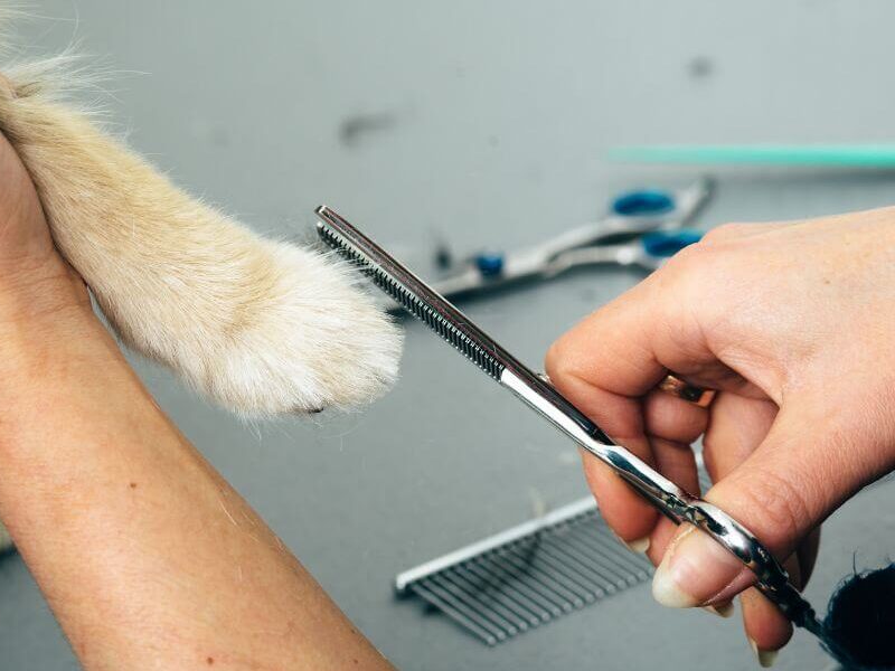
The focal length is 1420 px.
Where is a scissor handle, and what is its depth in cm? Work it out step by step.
Position in the image: (672, 498)
Opposite edges: (508, 370), (819, 624)
Apparent span = √((819 - 508)² + (624 - 370)²) = 402 px
Real span ≈ 10.0 cm
Depth = focal length × real span / apparent span = 1420 × 10.0 / 402 = 35.3 cm
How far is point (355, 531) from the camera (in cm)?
45.6
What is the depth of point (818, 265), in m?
0.35
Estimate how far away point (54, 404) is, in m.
0.35
